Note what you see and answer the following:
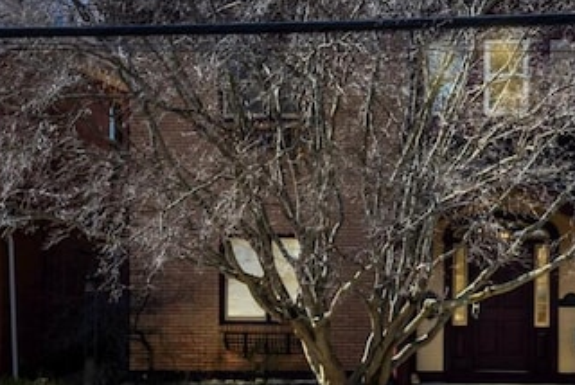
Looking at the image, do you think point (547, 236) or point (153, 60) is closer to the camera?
point (153, 60)

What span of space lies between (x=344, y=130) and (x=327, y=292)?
1958mm

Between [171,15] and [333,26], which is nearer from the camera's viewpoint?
[333,26]

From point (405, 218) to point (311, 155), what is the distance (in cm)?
157

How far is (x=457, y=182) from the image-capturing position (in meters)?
9.50

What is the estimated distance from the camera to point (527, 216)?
1222 centimetres

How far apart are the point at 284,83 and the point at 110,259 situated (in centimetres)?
401

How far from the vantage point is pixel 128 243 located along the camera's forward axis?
35.0ft

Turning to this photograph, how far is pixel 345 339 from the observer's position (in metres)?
14.8

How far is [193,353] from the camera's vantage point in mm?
15370

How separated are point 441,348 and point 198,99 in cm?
664

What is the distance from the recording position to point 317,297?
10.5m

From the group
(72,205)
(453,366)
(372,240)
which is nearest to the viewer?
(372,240)

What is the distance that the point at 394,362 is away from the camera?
1083 cm

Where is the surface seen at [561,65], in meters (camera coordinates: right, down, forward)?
(3.02, -1.40, 9.94)

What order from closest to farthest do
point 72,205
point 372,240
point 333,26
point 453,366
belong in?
point 333,26 < point 372,240 < point 72,205 < point 453,366

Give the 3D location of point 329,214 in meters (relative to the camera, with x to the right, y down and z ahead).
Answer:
(0.49, 0.26, 10.57)

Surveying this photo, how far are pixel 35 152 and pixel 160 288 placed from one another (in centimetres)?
509

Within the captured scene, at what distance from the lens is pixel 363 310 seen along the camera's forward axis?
48.2ft

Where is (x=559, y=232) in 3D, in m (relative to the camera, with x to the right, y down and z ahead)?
(4.42, 0.66, 14.66)

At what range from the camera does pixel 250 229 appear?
10.6 meters

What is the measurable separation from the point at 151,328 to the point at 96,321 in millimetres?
934

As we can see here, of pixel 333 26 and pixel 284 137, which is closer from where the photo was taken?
pixel 333 26
